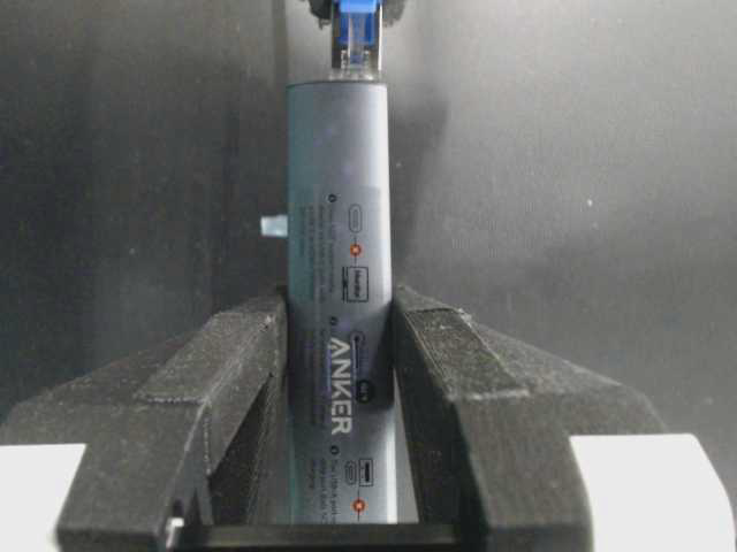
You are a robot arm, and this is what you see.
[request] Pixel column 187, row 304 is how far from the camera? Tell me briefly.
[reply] Seen from the camera, pixel column 187, row 304 lies at a depth of 21.2 centimeters.
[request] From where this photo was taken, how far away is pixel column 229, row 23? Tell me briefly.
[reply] Pixel column 229, row 23 lies at roughly 22.6 centimeters from the camera.
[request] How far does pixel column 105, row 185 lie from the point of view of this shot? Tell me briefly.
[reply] The depth of pixel column 105, row 185 is 21.5 centimeters.
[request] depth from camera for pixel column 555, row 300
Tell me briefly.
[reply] From the lens, pixel column 555, row 300 is about 22.8 centimeters away.
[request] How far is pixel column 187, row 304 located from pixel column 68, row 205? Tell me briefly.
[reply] distance from pixel column 187, row 304 to pixel column 68, row 205 is roughly 4.6 centimeters
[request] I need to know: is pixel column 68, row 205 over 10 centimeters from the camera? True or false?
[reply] True.
